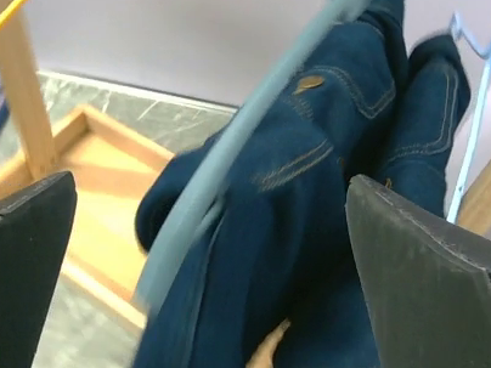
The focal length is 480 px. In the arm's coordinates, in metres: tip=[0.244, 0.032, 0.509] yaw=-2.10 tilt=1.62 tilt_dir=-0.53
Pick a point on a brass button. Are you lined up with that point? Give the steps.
Brass button: at (310, 81)
Going straight down, the gripper lands at: (195, 323)
Error right in the picture ≈ 0.071 m
Error up in the picture ≈ 0.156 m
Picture right, in the arm's axes = (cos(yaw), sin(yaw)) = (cos(-2.10), sin(-2.10)) = (-0.505, -0.863)
Picture up, in the arm's axes = (-sin(yaw), cos(yaw)) = (0.863, -0.505)
Move = error right × picture right + error up × picture up = 0.071 × (-0.505, -0.863) + 0.156 × (0.863, -0.505) = (0.099, -0.140) m
Target = tip + move = (0.244, 0.032) + (0.099, -0.140) = (0.343, -0.108) m
Length of the move = √(0.099² + (-0.140)²) = 0.171 m
Lined up (within 0.02 m)? 0.171 ≥ 0.02, so no
